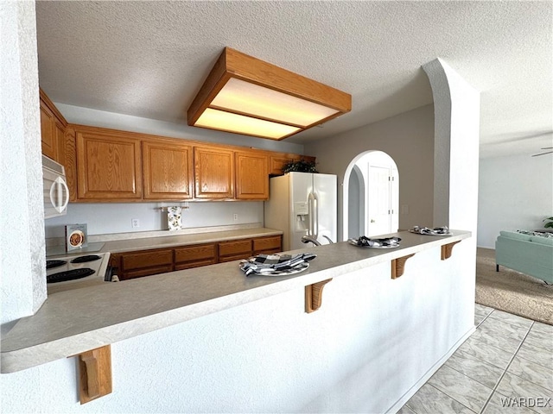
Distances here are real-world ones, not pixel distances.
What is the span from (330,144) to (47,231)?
3.93 meters

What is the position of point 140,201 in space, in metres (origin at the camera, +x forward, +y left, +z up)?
(2.72, 1.61, 0.07)

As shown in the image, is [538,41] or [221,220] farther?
[221,220]

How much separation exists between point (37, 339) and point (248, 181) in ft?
9.99

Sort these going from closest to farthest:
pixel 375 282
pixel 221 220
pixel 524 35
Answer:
pixel 375 282 < pixel 524 35 < pixel 221 220

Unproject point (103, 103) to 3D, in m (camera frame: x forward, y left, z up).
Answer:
(2.55, 1.93, 1.15)

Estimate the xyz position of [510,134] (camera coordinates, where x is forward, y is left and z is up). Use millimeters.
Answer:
(4152, -4237, 1308)

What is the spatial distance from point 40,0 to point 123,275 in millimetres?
2169

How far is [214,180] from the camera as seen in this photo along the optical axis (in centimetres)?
316

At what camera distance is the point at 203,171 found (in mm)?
3080

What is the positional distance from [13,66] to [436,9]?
6.36 ft

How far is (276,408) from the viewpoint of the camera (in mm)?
960

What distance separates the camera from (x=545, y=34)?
5.15 ft

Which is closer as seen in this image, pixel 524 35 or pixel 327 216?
pixel 524 35

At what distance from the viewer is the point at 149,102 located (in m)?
2.51

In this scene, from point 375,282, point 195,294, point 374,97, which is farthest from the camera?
point 374,97

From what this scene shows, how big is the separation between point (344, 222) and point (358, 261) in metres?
2.90

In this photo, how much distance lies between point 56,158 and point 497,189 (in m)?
8.78

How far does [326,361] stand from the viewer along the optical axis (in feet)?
3.75

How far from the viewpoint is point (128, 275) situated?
7.85 feet

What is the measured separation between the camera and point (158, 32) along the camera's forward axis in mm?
1477

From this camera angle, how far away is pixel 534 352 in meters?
2.02

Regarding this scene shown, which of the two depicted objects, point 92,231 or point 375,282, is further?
point 92,231
